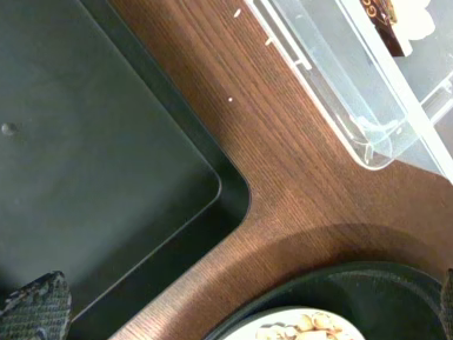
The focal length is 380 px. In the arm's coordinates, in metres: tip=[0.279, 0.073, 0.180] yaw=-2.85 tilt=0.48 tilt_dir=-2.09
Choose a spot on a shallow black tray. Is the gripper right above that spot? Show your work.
Shallow black tray: pixel (58, 168)
Going straight down, the gripper lands at: (163, 169)
Error right in the image ≈ -0.067 m
Error up in the image ≈ 0.003 m
Image right, in the arm's axes = (cos(yaw), sin(yaw)) = (cos(-2.85), sin(-2.85)) = (-0.958, -0.287)
Image up, in the arm's axes = (-sin(yaw), cos(yaw)) = (0.287, -0.958)
Move = error right × image right + error up × image up = -0.067 × (-0.958, -0.287) + 0.003 × (0.287, -0.958) = (0.065, 0.016) m
New position = tip + move = (0.279, 0.073) + (0.065, 0.016) = (0.344, 0.089) m
Distance to move = √(0.065² + 0.016²) = 0.067 m
Lined up (within 0.02 m)? 0.067 ≥ 0.02, so no
